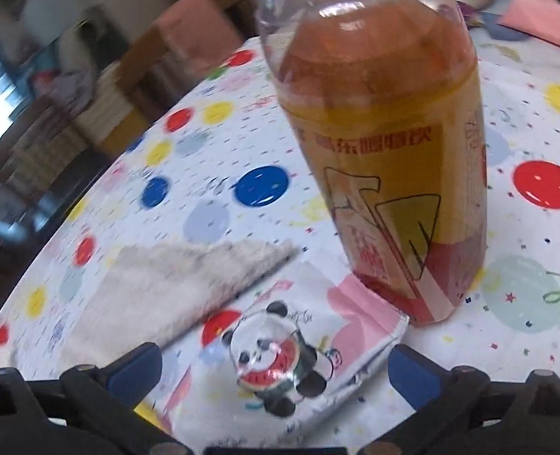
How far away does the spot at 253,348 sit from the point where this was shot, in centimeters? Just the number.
17.1
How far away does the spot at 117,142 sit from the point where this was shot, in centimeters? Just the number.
160.1
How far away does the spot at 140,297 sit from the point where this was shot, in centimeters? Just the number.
25.5
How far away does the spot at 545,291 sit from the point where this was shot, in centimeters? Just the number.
15.8
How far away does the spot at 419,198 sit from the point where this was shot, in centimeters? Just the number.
10.6
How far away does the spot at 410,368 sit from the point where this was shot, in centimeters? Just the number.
11.3
